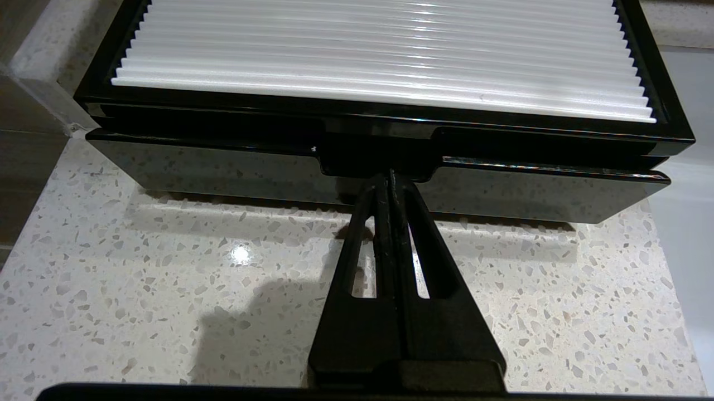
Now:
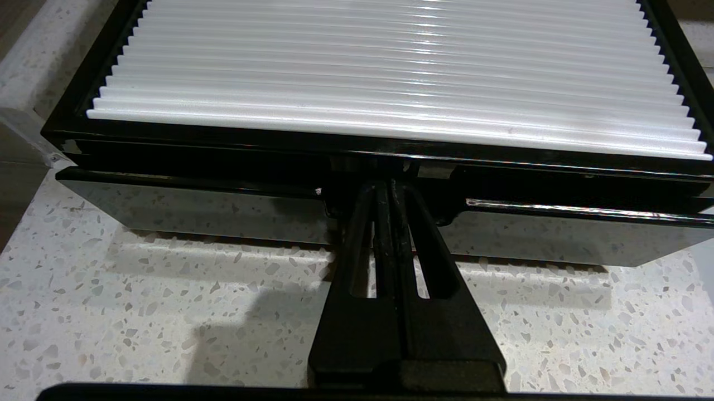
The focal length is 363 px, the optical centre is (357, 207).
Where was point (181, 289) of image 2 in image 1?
[192, 244]
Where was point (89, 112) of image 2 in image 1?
[113, 80]
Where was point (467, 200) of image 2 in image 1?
[444, 158]
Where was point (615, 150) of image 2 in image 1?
[572, 113]
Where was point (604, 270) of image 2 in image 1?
[572, 229]
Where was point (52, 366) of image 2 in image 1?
[83, 307]
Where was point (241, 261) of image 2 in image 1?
[246, 220]
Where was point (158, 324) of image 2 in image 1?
[173, 273]
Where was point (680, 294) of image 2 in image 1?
[638, 250]
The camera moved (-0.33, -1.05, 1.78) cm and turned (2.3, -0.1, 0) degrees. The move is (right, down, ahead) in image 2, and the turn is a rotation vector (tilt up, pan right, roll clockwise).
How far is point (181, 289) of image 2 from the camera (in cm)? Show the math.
Match in image 1: (192, 244)
Lens distortion: small
Without the rotation = (192, 244) rotated by (-2.3, 0.1, 0) degrees = (192, 259)
Disparity in y = 259 - 289 = -30 px
Pixels from centre = 259 - 207 = 52 px
Depth = (focal length · move down - pixels from centre · move ahead) / disparity = (363 · (-1.05) - 52 · 1.78) / (-30) = (-381.15 - 92.56) / (-30) = -473.71 / (-30) = 15.8 cm
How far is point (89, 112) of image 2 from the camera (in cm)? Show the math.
Match in image 1: (113, 80)
Lens distortion: small
Without the rotation = (113, 80) rotated by (-2.3, 0.1, 0) degrees = (117, 96)
Disparity in x = 117 - 89 = 28 px
Pixels from centre = 117 - 357 = -240 px
Depth = (focal length · move right - pixels from centre · move ahead) / disparity = (363 · (-0.33) - (-240) · 1.78) / 28 = (-119.79 - (-427.2)) / 28 = 307.41 / 28 = 11.0 cm
